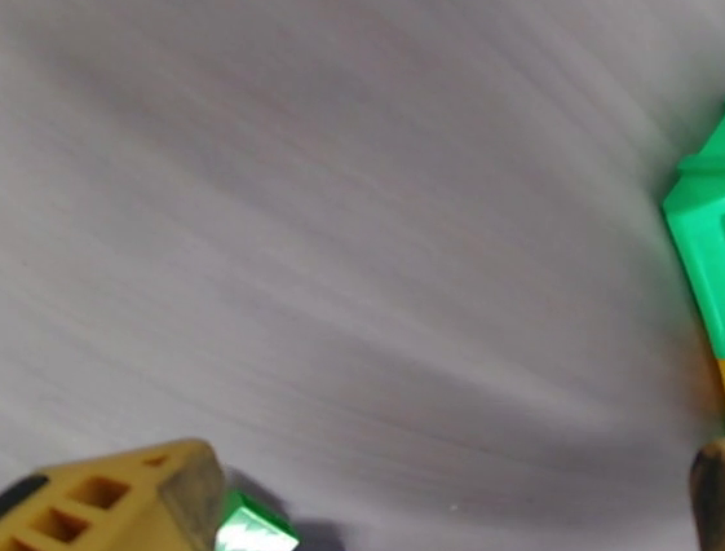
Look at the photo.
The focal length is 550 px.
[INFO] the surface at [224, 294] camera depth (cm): 19.3
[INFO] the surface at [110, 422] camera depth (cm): 18.0
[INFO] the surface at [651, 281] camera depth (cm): 29.1
